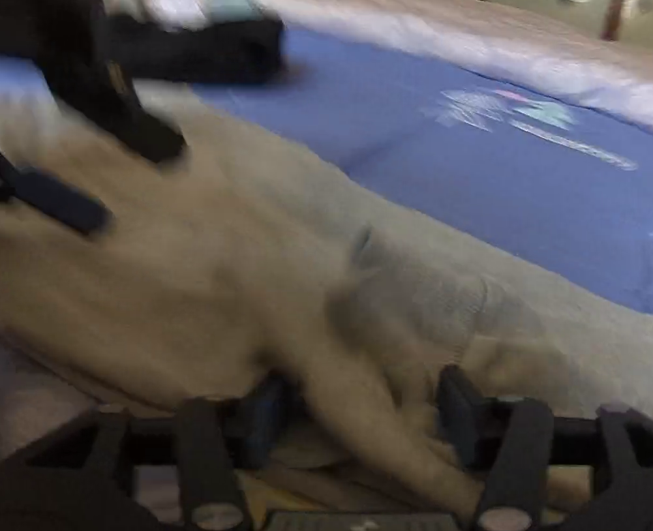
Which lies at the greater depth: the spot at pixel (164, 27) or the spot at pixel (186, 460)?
the spot at pixel (164, 27)
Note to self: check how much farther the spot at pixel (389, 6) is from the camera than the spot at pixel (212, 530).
Around 37.1 in deeper.
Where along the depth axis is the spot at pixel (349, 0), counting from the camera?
About 41.3 in.
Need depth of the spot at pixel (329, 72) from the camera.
About 26.5 in from the camera.
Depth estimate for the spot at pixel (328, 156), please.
About 15.8 in.
